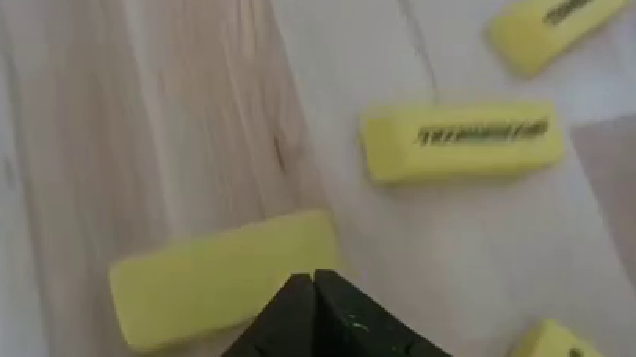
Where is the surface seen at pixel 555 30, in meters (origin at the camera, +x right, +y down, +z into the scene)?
(0.076, -0.048, 0.175)

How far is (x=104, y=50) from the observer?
0.454 ft

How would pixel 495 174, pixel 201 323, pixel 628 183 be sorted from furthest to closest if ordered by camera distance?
pixel 628 183 > pixel 495 174 > pixel 201 323

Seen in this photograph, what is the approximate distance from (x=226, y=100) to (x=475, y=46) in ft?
0.286

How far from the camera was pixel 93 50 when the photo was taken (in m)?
0.138

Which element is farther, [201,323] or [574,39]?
[574,39]

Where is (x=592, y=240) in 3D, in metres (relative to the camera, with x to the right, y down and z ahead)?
(0.084, 0.019, 0.163)

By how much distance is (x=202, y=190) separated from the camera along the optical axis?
0.437 ft

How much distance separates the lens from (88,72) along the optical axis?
0.443 ft

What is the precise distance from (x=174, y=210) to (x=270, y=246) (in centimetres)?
2.7

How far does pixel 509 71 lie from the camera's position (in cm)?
17.7

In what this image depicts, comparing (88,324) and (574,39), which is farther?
(574,39)

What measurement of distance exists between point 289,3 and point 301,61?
0.021 m

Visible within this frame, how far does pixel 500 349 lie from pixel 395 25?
0.341 feet

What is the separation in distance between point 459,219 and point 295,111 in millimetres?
58

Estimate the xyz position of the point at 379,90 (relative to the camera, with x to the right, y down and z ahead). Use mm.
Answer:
(18, -27, 160)

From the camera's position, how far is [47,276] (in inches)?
4.52

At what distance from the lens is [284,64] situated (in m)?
0.154

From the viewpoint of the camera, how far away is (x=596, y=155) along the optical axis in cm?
17.5

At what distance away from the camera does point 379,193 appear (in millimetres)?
148

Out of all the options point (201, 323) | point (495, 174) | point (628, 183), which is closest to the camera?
point (201, 323)

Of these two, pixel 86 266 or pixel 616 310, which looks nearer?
pixel 86 266

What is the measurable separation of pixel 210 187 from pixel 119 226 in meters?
0.026
